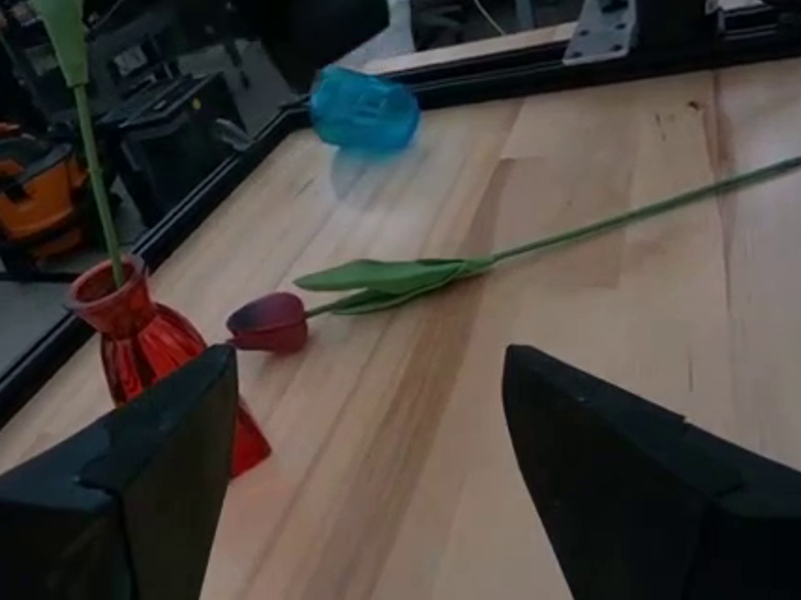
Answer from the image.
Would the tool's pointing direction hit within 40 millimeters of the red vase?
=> No.
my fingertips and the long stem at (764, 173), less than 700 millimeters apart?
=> Yes.
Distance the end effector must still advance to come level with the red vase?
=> Roughly 135 millimeters.
